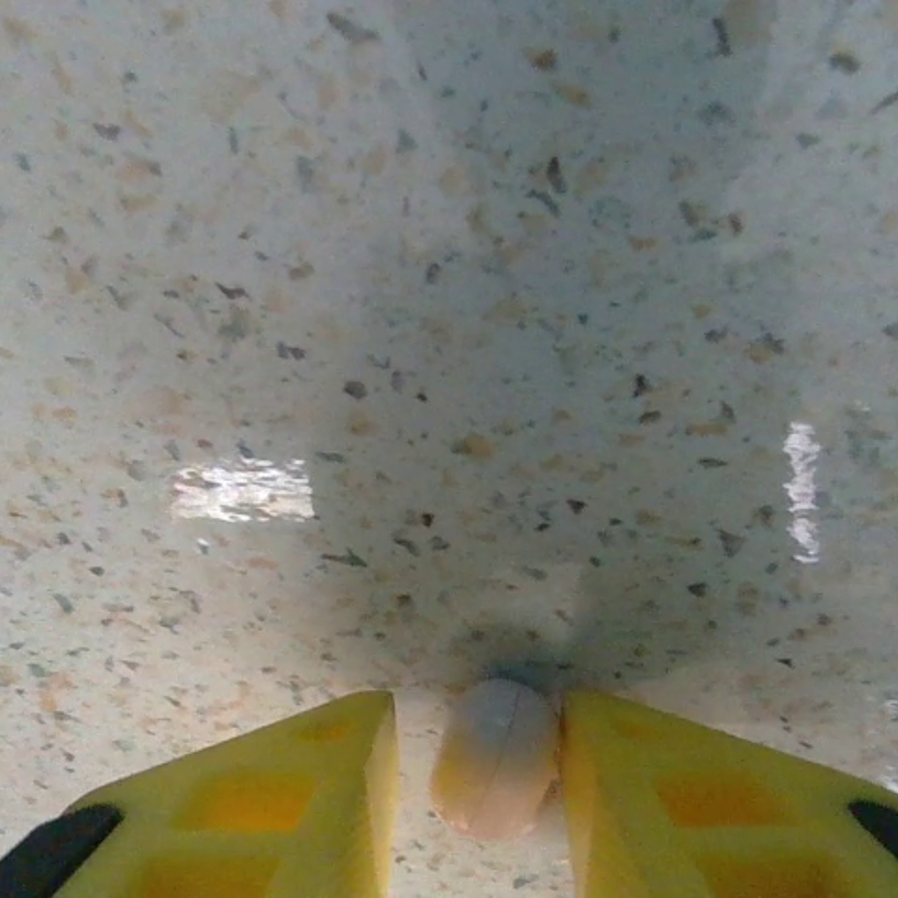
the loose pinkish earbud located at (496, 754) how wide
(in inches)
0.6 inches
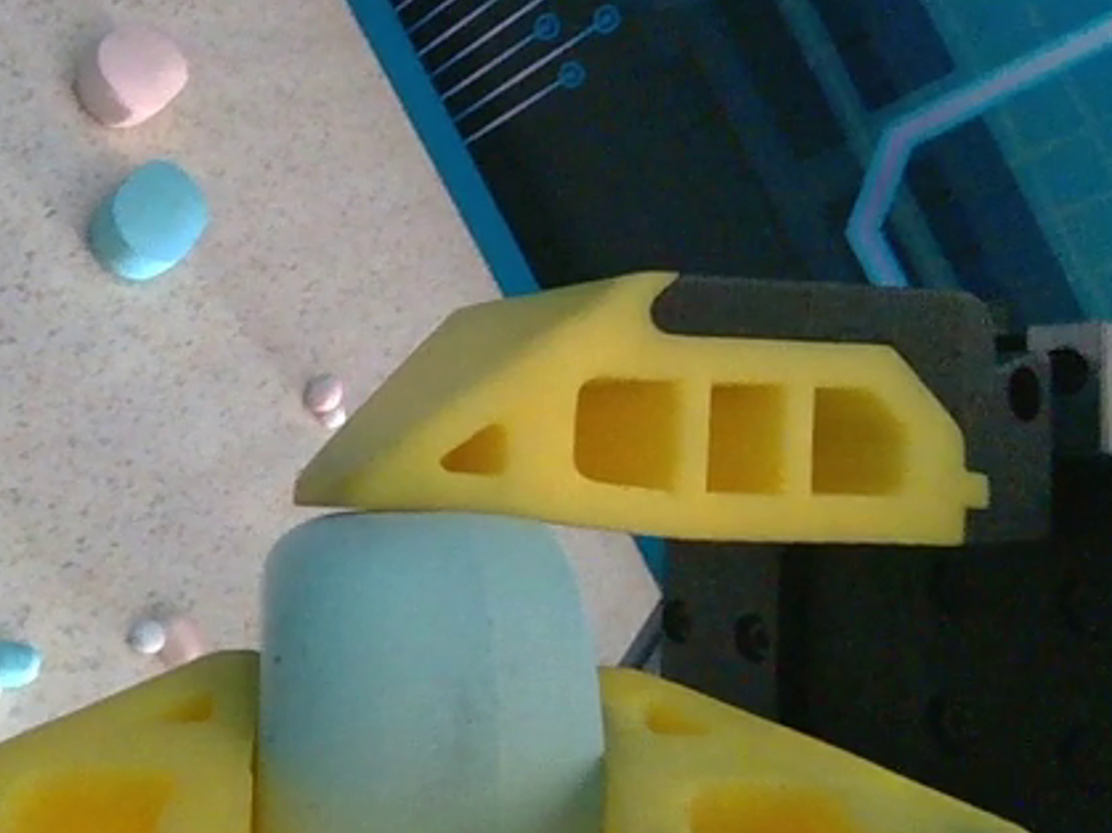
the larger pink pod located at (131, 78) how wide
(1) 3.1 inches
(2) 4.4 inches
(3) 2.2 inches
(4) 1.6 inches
(3) 2.2 inches
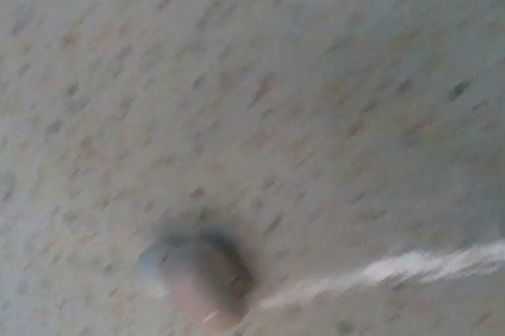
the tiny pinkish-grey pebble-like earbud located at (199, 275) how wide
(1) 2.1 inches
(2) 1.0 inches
(2) 1.0 inches
